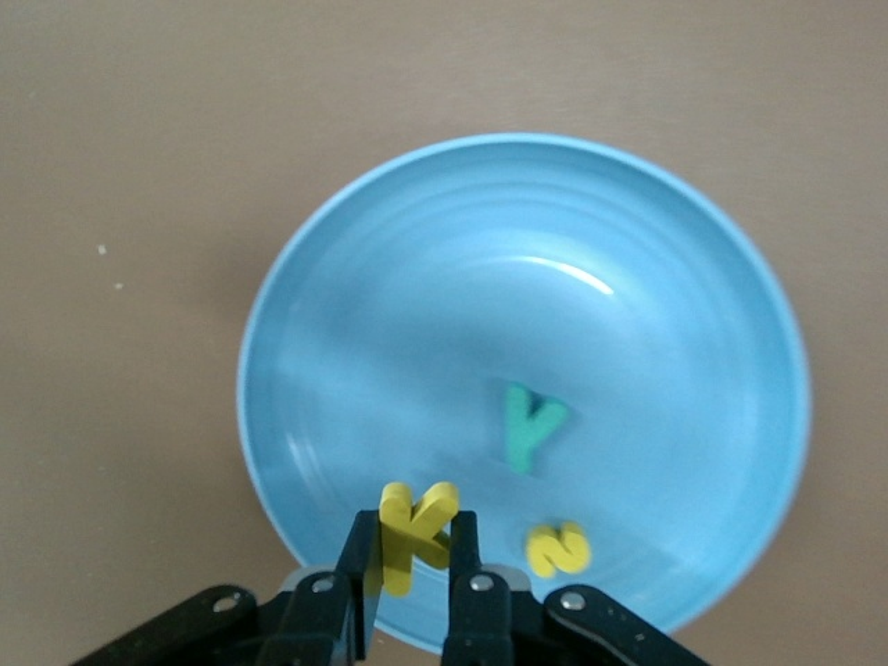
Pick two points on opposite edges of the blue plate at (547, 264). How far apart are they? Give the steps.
Real size ≈ 19.3 cm
Opposite edges: (249, 316), (807, 419)
Size in the image = √((807 - 249)² + (419 - 316)²) = 567 px
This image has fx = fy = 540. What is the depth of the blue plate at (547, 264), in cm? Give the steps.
Depth = focal length · real size / size in the image = 540 · 19.3 / 567 = 18.4 cm
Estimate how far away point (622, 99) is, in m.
0.186
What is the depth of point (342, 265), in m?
0.196
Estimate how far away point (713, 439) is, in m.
0.196
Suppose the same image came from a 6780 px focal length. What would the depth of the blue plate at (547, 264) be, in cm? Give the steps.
Depth = focal length · real size / size in the image = 6780 · 19.3 / 567 = 230.8 cm
